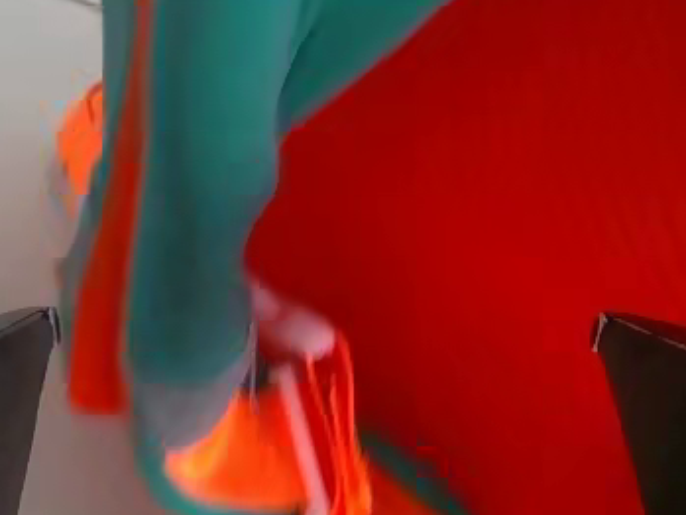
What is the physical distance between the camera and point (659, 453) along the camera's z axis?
89 mm

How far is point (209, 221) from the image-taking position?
9.2cm

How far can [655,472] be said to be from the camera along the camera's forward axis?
3.59 inches

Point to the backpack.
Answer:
[488,114]

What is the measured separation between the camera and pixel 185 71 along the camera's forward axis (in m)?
0.083

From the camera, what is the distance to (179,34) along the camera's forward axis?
0.266 ft

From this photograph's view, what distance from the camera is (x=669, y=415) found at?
8.6 cm
